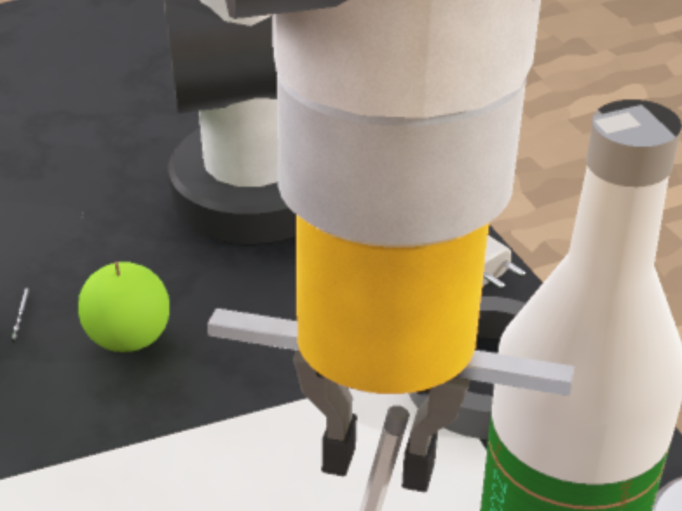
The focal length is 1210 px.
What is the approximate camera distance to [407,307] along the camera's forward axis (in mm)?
375

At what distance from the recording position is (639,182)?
17.41 inches

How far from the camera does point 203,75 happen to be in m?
0.796

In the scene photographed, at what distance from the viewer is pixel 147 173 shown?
948 mm

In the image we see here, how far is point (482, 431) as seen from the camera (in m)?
0.726

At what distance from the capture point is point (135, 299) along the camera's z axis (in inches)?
29.86
